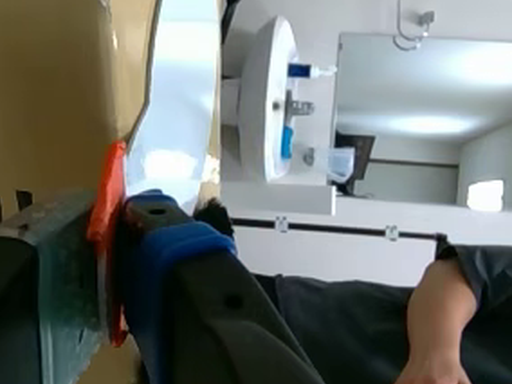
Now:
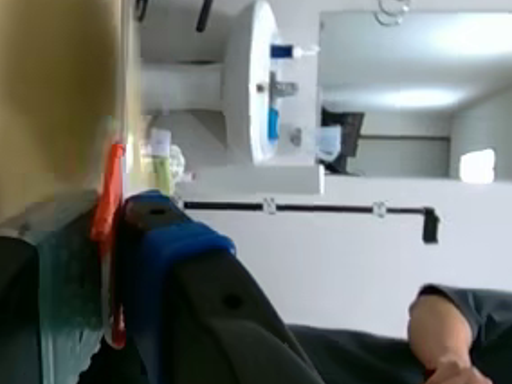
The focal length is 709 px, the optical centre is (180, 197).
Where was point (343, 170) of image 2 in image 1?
[352, 192]
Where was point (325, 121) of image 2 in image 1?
[338, 142]
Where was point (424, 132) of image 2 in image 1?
[433, 159]
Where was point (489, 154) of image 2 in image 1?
[498, 184]
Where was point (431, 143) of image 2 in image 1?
[440, 170]
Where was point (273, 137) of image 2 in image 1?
[286, 156]
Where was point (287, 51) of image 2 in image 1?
[305, 70]
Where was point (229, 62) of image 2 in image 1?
[247, 78]
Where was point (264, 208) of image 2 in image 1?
[275, 225]
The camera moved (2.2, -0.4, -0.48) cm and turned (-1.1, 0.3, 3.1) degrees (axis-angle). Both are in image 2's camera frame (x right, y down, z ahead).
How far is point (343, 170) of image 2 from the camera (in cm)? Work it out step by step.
Match in image 1: (352, 192)
Lens distortion: small
With the camera's turn undone = (352, 192) rotated by (1.1, -0.3, -3.1) degrees = (347, 169)
Disparity in x = 347 − 343 = 4 px, too small to triangulate
Depth by eye ≈ 298.1 cm
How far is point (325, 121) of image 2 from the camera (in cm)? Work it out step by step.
Match in image 1: (338, 142)
Lens distortion: small
With the camera's turn undone = (338, 142) rotated by (1.1, -0.3, -3.1) degrees = (331, 120)
Disparity in x = 331 − 325 = 6 px, too small to triangulate
Depth by eye ≈ 298.2 cm
